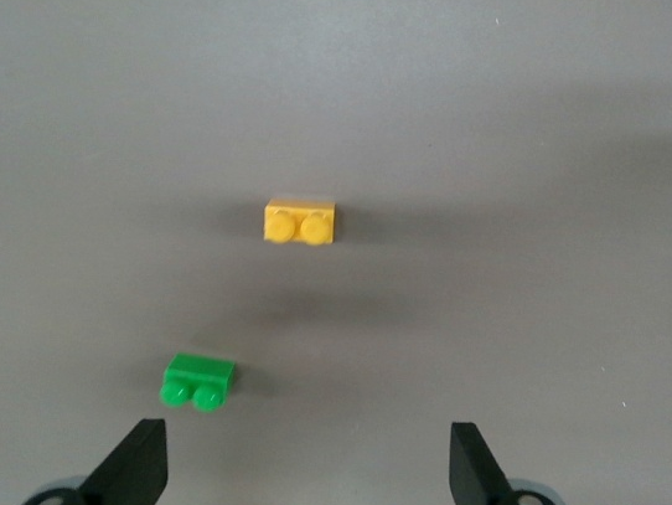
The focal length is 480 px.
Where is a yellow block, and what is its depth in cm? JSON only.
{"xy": [291, 220], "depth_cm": 43.9}
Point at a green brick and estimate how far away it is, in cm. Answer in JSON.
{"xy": [201, 380], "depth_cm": 47.8}
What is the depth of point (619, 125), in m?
0.445
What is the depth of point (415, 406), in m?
0.535
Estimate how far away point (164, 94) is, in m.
0.432
